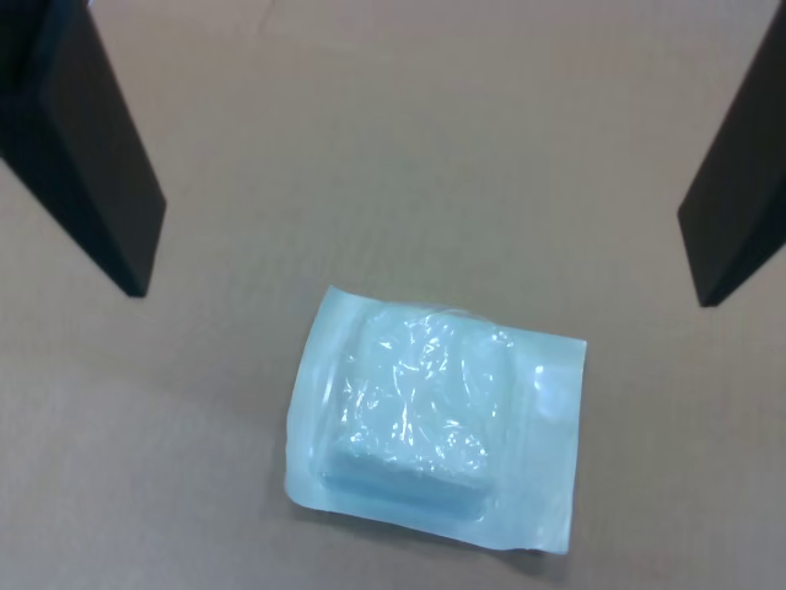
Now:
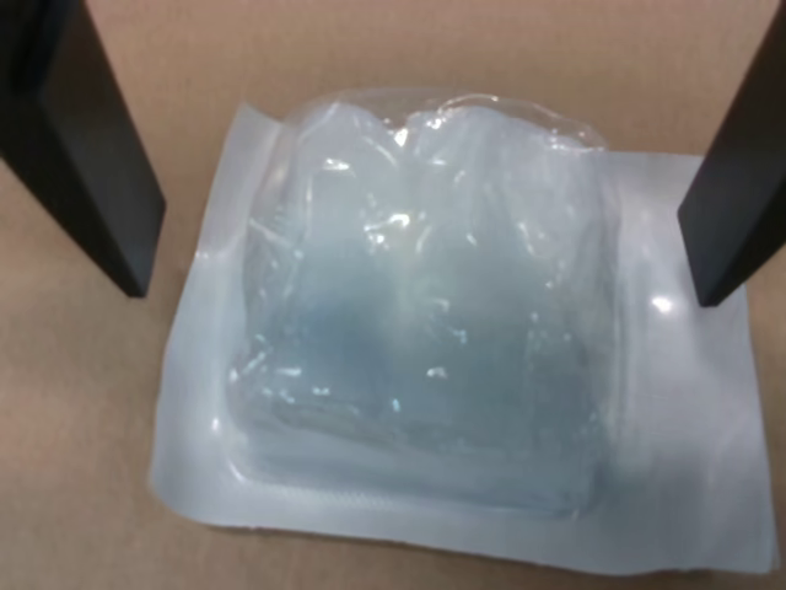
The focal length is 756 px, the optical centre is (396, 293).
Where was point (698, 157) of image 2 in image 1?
[569, 336]
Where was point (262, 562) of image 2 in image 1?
[329, 527]
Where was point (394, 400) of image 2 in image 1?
[401, 459]
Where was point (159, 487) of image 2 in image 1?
[281, 486]
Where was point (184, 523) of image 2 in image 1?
[292, 505]
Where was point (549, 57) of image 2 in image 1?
[500, 262]
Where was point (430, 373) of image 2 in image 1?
[418, 448]
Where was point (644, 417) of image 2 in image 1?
[520, 474]
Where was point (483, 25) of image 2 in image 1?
[465, 238]
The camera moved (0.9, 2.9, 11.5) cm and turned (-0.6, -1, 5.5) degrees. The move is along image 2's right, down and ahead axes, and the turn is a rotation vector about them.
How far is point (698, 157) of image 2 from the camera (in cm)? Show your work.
Same point in image 1: (569, 336)
Lens distortion: small
Without the rotation = (569, 336) rotated by (0.6, 1, -5.5) degrees = (586, 311)
Disparity in y = 311 - 157 = 154 px
Pixels from centre = 311 - 293 = 18 px
Depth = (focal length * move down - pixels from centre * move ahead) / disparity = (756 * 2.9 - 18 * 11.5) / 154 = (2192.4 - 207) / 154 = 1985.4 / 154 = 12.9 cm
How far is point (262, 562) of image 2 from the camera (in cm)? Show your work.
Same point in image 1: (329, 527)
Lens distortion: small
Without the rotation = (329, 527) rotated by (0.6, 1, -5.5) degrees = (365, 523)
Disparity in x = 365 - 262 = 103 px
Pixels from centre = 365 - 396 = -31 px
Depth = (focal length * move right - pixels from centre * move ahead) / disparity = (756 * 0.9 - (-31) * 11.5) / 103 = (680.4 - (-356.5)) / 103 = 1036.9 / 103 = 10.1 cm
